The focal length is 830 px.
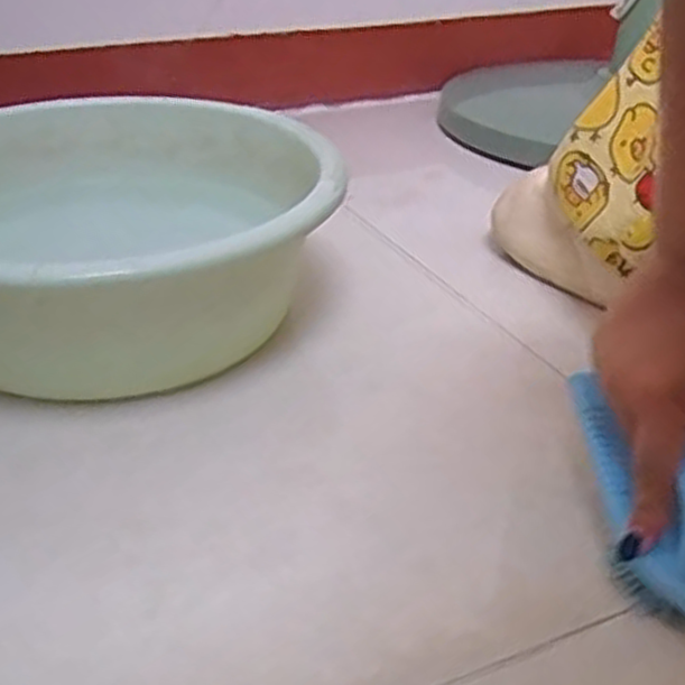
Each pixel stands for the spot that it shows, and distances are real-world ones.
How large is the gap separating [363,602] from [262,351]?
220 mm

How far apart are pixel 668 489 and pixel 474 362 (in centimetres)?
20.0

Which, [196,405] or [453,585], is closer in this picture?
[453,585]

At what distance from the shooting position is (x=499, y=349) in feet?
1.937

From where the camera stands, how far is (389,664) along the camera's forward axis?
0.369 metres

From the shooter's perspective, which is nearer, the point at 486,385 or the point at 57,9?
the point at 486,385

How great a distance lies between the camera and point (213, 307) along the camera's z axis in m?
0.500

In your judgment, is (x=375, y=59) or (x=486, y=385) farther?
(x=375, y=59)

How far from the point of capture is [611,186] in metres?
0.585

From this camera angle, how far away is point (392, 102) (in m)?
1.091

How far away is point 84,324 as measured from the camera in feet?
1.522

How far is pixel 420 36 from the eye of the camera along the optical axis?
1.098 metres

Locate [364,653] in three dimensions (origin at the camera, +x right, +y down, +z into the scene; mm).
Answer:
(10, 139, 373)

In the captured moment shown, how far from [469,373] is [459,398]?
1.25 inches

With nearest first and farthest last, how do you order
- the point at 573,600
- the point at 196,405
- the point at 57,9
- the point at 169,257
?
1. the point at 573,600
2. the point at 169,257
3. the point at 196,405
4. the point at 57,9

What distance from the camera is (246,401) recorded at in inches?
20.98

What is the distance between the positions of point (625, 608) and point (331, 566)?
5.49 inches

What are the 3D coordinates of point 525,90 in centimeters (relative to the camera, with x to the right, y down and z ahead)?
(22.2, -30.8, 103.4)

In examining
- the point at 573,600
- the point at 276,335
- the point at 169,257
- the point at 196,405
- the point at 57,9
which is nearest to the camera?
the point at 573,600

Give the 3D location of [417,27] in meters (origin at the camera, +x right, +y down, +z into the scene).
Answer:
(0.097, -0.411, 1.094)

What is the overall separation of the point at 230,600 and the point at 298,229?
222mm

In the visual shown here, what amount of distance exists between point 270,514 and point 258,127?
365 millimetres

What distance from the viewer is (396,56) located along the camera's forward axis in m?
1.083
